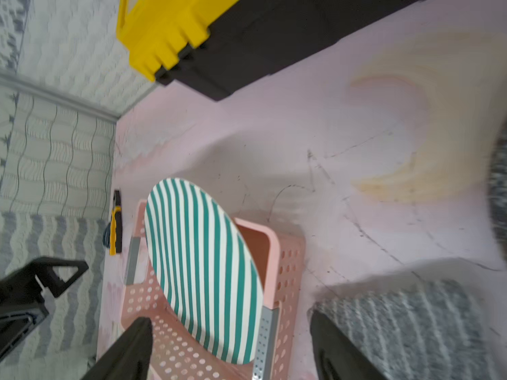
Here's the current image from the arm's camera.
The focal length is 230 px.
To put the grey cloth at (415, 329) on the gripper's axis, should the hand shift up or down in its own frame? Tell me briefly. You'd move down.
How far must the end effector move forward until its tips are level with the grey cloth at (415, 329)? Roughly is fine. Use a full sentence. The gripper's remaining advance to be level with the grey cloth at (415, 329) is 2 inches.
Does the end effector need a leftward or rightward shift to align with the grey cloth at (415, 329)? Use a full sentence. In this image, the grey cloth at (415, 329) sits on the gripper's right.
